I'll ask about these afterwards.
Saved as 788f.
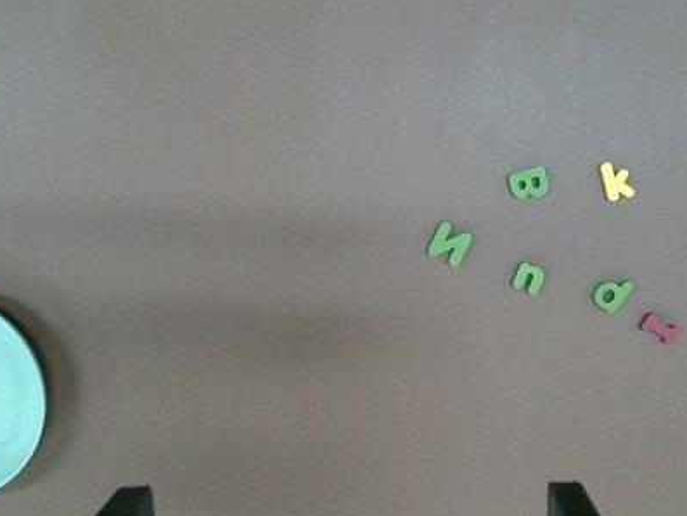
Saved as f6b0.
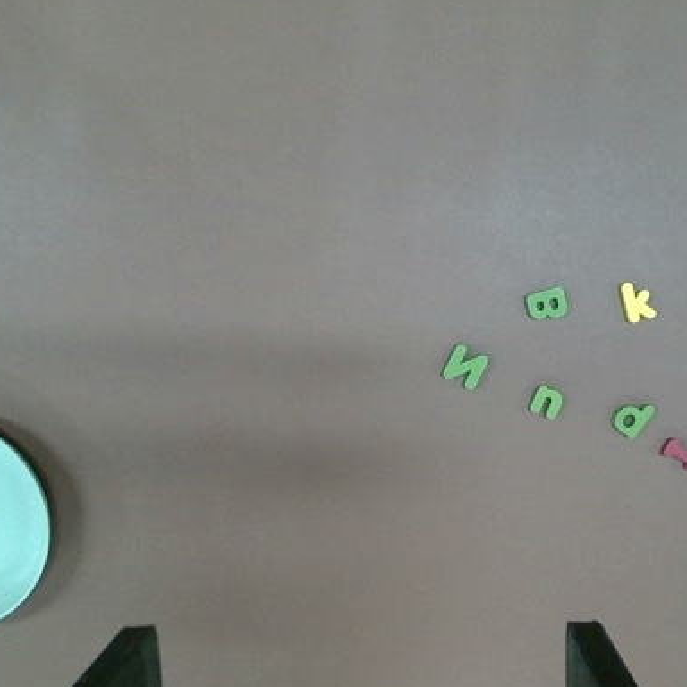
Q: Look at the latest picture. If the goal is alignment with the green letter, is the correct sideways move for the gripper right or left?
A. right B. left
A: A.
